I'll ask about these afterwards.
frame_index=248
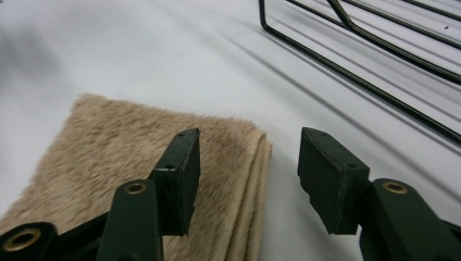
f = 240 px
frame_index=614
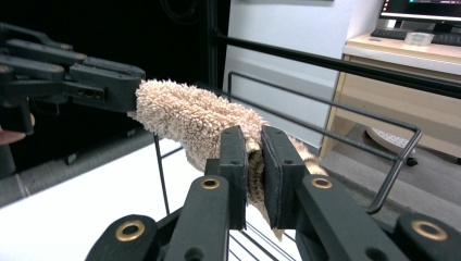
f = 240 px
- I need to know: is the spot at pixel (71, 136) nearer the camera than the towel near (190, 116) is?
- No.
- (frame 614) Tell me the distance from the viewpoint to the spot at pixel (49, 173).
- The spot at pixel (49, 173) sits 1.391 metres from the camera.
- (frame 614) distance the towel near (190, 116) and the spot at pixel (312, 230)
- The distance separating the towel near (190, 116) and the spot at pixel (312, 230) is roughly 0.083 metres.
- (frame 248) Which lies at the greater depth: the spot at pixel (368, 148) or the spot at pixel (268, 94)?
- Between the spot at pixel (368, 148) and the spot at pixel (268, 94), the more distant from the lens is the spot at pixel (268, 94).
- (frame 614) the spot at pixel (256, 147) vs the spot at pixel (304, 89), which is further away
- Seen from the camera, of the spot at pixel (256, 147) and the spot at pixel (304, 89) the further one is the spot at pixel (304, 89).
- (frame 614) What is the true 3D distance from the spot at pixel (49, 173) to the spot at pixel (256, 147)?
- The distance separating the spot at pixel (49, 173) and the spot at pixel (256, 147) is roughly 1.704 metres.
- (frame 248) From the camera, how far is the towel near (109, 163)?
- Seen from the camera, the towel near (109, 163) lies at a depth of 0.122 metres.
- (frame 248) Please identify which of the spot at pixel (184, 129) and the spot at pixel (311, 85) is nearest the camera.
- Checking the spot at pixel (184, 129) against the spot at pixel (311, 85), the one with less depth is the spot at pixel (184, 129).
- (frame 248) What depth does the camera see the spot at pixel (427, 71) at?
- The distance between the lens and the spot at pixel (427, 71) is 0.141 metres.
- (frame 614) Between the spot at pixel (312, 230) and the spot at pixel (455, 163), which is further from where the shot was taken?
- Of the spot at pixel (455, 163) and the spot at pixel (312, 230), the more remote from the camera is the spot at pixel (455, 163).
